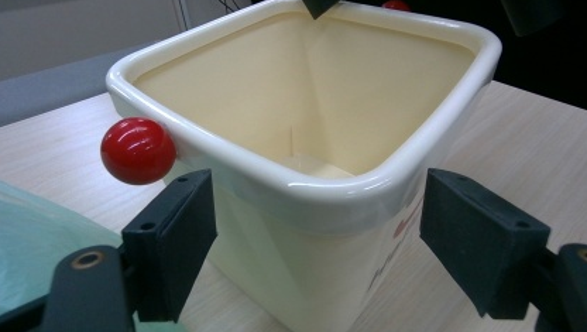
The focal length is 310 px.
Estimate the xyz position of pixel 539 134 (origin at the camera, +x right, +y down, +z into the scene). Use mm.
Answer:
(277, -35, 340)

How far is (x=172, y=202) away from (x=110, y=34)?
1.629 metres

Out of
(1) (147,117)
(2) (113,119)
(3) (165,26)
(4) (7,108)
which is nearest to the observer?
(1) (147,117)

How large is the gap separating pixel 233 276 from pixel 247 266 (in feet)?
0.134

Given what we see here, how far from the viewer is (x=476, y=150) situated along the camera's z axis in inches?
12.78

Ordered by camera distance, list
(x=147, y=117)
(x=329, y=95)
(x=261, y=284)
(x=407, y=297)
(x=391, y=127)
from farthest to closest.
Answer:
(x=329, y=95) > (x=391, y=127) > (x=407, y=297) > (x=261, y=284) > (x=147, y=117)

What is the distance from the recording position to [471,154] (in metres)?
0.320

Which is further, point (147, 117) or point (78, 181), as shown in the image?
point (78, 181)

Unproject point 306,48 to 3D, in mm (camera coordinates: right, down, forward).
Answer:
(11, -94, 245)

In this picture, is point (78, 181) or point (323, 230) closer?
point (323, 230)

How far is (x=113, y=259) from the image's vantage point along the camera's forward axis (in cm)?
6.2

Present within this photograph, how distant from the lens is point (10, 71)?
1245 millimetres

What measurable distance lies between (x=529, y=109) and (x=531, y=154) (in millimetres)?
98

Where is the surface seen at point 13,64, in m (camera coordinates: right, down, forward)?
(-1.133, -0.411, 1.238)

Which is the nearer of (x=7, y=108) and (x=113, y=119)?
(x=113, y=119)

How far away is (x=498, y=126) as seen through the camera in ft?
1.162

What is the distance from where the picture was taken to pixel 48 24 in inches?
48.56

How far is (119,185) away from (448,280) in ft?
0.988

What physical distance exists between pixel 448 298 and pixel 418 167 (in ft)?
0.539

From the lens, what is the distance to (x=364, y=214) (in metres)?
0.086

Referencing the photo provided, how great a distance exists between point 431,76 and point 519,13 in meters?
0.056

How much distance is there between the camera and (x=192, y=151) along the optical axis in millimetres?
112

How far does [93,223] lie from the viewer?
266 millimetres
